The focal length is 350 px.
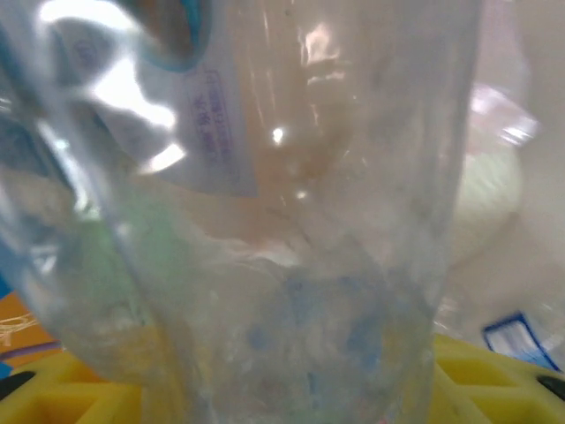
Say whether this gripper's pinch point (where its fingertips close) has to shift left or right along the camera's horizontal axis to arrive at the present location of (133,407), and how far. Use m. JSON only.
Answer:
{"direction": "left", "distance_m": 0.027}

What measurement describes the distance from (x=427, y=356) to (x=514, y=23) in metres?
0.508

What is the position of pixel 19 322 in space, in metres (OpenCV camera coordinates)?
(-0.493, 0.209, 0.648)

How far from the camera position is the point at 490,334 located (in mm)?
332

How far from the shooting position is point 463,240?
0.364m

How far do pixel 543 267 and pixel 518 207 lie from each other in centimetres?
6.9

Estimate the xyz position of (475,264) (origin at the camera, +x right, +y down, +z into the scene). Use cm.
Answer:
(22.6, 6.1, 39.9)

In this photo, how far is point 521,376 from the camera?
63mm

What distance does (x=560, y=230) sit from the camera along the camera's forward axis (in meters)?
0.354

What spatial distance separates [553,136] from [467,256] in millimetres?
160

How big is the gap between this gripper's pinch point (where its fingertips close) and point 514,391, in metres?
0.052

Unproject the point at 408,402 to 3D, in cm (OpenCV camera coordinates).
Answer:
(2.7, 4.0, 7.2)

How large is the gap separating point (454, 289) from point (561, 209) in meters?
0.137

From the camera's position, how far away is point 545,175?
37.4 cm

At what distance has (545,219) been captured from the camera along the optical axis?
365 mm

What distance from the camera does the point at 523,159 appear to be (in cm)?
39.1

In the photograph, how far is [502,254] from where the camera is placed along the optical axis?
0.383 metres

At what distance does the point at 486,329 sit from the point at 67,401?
0.383 m

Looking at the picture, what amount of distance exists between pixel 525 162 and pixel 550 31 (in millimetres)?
161

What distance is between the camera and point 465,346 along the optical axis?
75 mm
